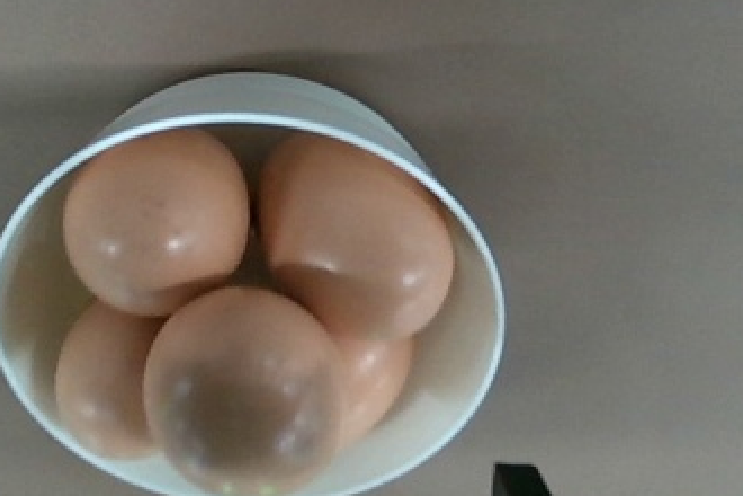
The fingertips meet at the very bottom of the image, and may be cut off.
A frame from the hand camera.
Along the gripper's own axes, the topmost egg @ (239, 391) is offset from the fingertips by 0.1in left, 0.5in up and 0.5in forward.
